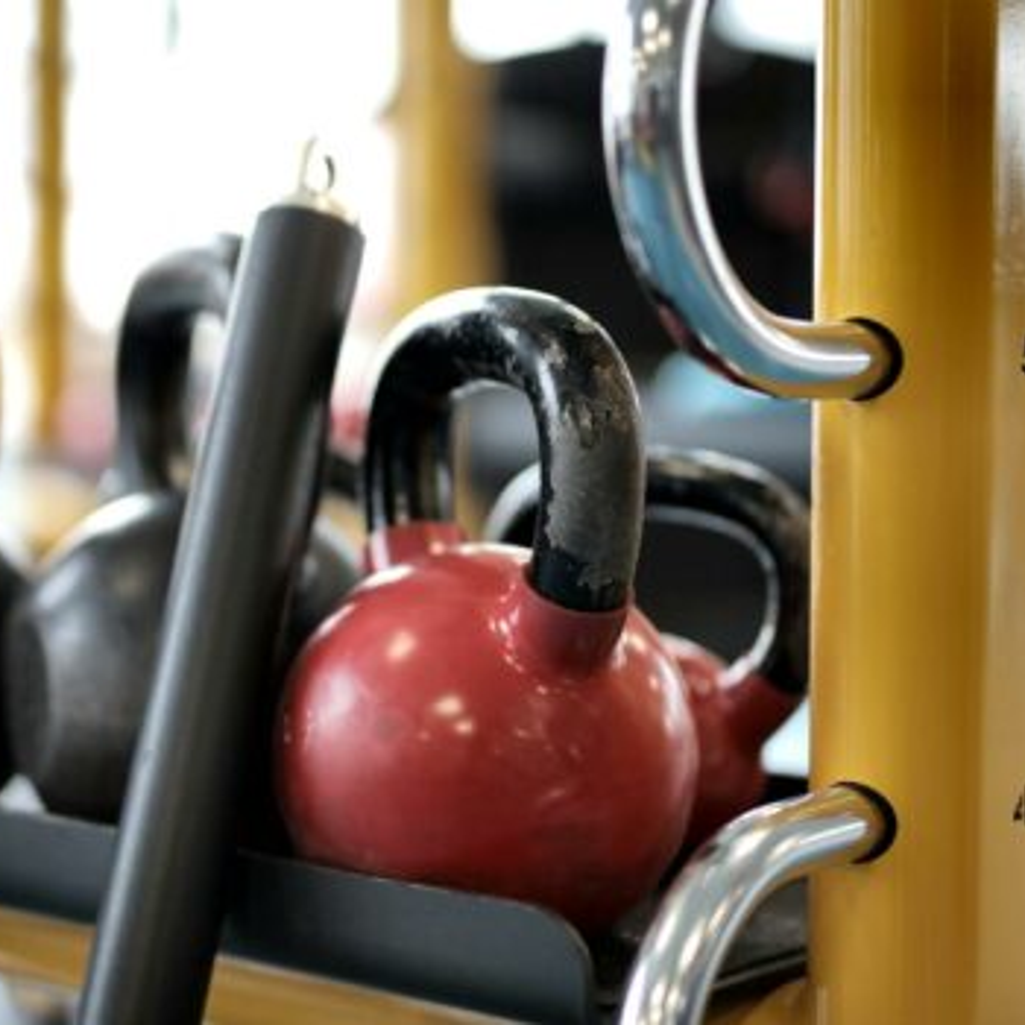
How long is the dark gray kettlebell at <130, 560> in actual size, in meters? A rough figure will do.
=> 0.3
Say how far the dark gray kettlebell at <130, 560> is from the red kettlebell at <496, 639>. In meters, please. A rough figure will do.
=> 0.2
